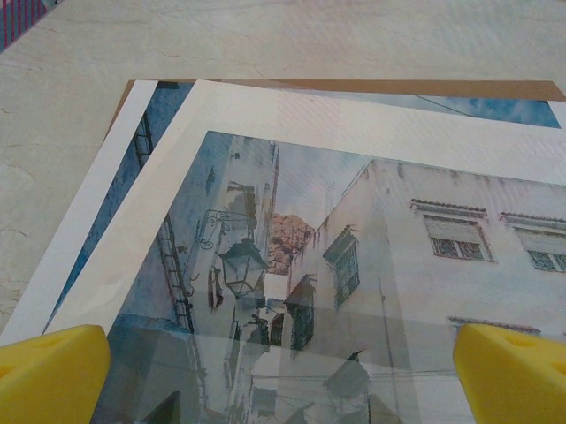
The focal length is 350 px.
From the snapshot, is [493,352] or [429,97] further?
[429,97]

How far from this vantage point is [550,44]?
286 millimetres

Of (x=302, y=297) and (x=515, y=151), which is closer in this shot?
(x=302, y=297)

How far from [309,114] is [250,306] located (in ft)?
0.444

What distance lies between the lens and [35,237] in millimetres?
170

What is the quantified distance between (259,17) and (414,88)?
0.517 feet

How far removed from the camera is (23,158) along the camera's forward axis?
20.3 cm

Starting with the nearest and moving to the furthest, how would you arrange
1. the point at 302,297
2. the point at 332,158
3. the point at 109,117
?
the point at 302,297 < the point at 332,158 < the point at 109,117

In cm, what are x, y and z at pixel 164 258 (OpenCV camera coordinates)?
(-5.4, 2.1, 16.4)

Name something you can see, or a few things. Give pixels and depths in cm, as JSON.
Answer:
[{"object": "worktop", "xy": [266, 34], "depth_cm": 29.1}]

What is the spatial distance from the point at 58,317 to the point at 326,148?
161 millimetres

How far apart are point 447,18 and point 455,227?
239mm

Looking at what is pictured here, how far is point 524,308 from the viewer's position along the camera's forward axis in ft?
0.492

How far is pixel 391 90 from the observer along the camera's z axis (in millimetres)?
244

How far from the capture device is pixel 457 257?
0.165 m

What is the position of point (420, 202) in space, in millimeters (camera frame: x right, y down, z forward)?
(76, -6, 185)

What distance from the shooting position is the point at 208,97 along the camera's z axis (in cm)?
23.8

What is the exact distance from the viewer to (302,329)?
0.145 metres
